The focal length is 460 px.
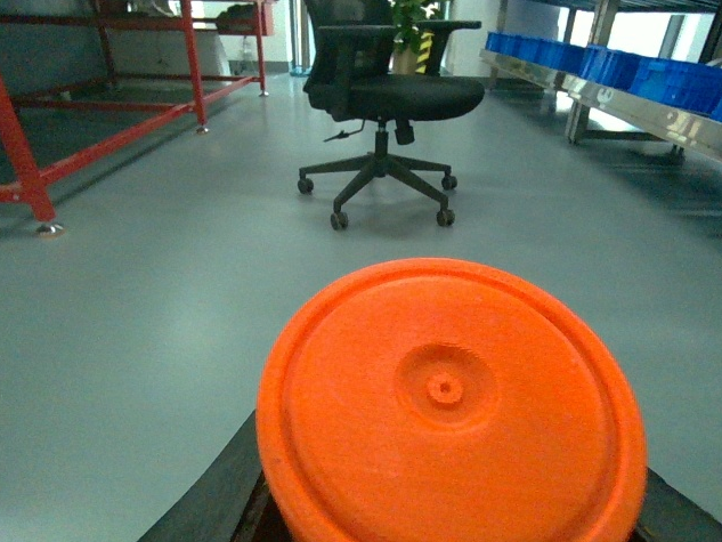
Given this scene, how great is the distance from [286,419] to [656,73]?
212.4 cm

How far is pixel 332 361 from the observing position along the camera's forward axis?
0.06 meters

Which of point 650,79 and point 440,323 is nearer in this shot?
point 440,323

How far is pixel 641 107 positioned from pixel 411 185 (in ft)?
3.10

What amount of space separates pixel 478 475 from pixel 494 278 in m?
0.03

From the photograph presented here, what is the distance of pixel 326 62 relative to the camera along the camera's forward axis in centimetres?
153.1

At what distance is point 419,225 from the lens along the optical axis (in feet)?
5.26

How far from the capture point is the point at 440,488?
5.9 cm

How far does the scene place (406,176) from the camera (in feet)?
5.50

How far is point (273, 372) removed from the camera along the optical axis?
6.4 cm

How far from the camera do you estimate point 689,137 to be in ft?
4.84

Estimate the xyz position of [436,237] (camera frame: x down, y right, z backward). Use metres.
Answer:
(-0.109, 0.247, -1.520)

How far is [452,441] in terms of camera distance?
61mm

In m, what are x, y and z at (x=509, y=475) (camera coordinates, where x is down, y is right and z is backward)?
(0.027, 0.020, -0.060)

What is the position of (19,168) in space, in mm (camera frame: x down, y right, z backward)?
(-304, -1007, -1376)

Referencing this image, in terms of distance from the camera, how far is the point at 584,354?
0.07 m

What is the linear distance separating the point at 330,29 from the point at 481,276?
142.6 cm

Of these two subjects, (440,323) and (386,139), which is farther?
(386,139)

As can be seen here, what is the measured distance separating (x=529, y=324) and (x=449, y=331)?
0.01 m

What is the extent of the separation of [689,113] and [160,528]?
1881 millimetres

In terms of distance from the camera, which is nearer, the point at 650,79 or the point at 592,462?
the point at 592,462
